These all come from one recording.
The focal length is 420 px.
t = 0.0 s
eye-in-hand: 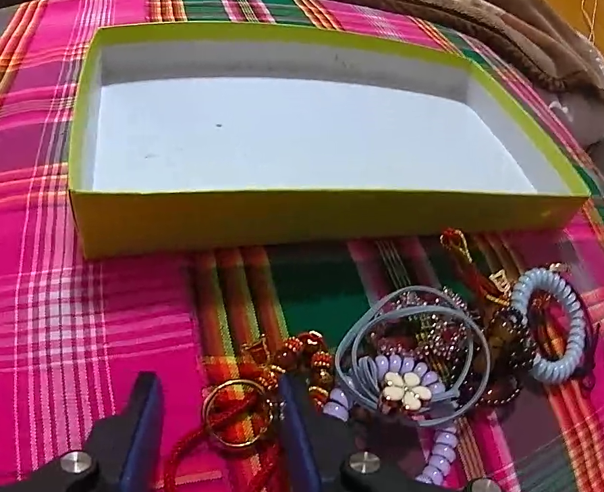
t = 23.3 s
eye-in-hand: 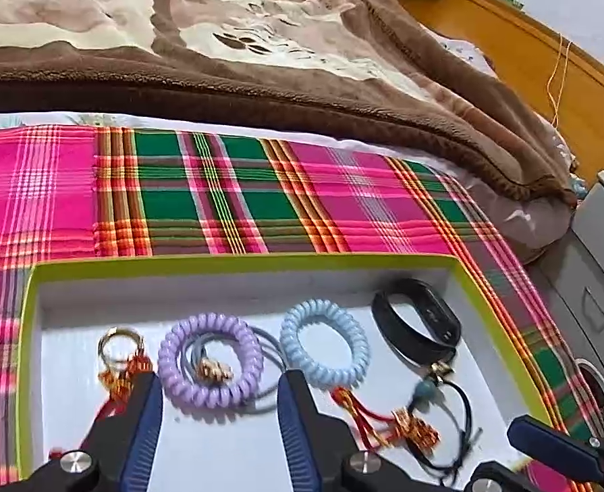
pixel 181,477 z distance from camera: 150 millimeters
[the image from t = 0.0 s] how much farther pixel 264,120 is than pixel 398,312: 72 millimeters
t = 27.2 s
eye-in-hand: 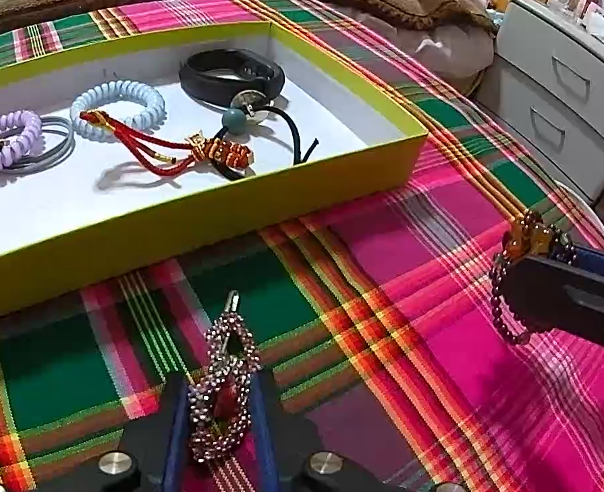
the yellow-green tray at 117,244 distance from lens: 127 millimeters
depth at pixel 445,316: 165 millimeters
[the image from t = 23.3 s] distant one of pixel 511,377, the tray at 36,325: pixel 511,377
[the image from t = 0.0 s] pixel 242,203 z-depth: 137 millimeters
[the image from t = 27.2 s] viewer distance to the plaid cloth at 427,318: 162 millimeters
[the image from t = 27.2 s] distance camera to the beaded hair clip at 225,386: 117 millimeters
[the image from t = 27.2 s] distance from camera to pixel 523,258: 115 millimeters
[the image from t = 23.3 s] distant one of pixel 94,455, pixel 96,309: pixel 96,309
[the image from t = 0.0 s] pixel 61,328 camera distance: 119 millimeters
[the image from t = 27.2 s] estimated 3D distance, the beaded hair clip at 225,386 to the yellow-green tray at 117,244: 58 millimeters
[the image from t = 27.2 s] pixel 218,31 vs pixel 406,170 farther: pixel 218,31
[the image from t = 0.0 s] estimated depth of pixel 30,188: 151 millimeters
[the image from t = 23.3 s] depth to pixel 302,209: 319 millimeters
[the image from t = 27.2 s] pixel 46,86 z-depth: 197 millimeters
